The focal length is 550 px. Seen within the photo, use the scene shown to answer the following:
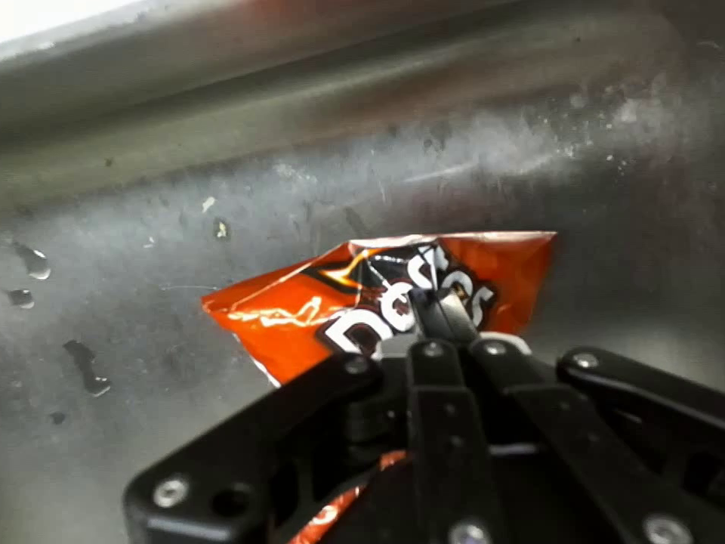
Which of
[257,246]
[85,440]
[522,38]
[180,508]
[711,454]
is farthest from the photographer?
[85,440]

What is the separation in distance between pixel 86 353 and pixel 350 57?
181 millimetres

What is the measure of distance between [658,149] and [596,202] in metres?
0.027

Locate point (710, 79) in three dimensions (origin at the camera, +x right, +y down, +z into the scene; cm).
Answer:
(12.0, -6.7, 20.0)

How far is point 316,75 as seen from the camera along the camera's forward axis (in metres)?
0.208

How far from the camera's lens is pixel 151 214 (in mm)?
233

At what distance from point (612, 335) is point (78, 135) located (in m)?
0.231

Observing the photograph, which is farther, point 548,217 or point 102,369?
point 102,369

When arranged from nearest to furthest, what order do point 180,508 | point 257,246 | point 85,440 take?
1. point 180,508
2. point 257,246
3. point 85,440

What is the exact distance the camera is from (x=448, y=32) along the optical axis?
202 mm

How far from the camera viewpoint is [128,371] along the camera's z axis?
0.257 meters

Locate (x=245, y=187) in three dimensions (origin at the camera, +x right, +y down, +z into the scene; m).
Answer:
(-0.049, -0.035, 0.227)

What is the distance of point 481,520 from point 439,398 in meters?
0.031

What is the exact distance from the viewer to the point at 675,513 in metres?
0.074

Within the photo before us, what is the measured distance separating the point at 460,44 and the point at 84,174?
0.162 metres

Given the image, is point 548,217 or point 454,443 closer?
point 454,443

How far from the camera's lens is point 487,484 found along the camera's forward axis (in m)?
0.079

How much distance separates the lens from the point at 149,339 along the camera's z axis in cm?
25.1

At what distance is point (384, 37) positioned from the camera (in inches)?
7.97

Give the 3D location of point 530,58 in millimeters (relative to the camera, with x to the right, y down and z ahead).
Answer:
(60, -77, 204)

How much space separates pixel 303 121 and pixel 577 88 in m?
0.102

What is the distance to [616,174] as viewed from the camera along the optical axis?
21.1 centimetres
